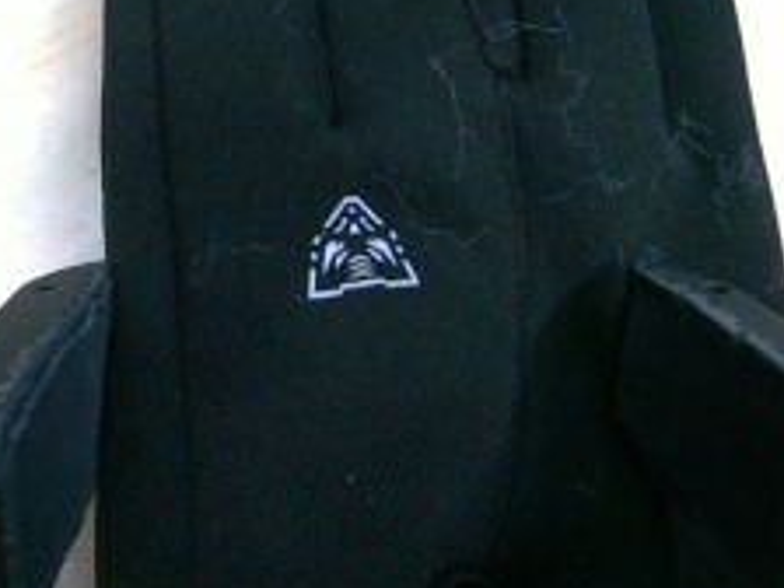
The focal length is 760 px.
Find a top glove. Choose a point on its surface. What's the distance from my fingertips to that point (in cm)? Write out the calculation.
Where the fingertips would meet: pixel (366, 316), depth ≈ 11.4 cm
Top glove: pixel (383, 281), depth ≈ 9.6 cm
Forward = object depth - fingertip depth = 9.6 - 11.4 = -1.8 cm
Right of the fingertips ≈ 0.1 cm
Down from the fingertips ≈ -0.6 cm
Distance = √(forward² + right² + down²) = √((-1.8)² + 0.1² + (-0.6)²) = 1.9 cm
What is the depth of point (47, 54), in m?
0.133
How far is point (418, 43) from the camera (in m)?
0.112
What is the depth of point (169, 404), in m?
0.090
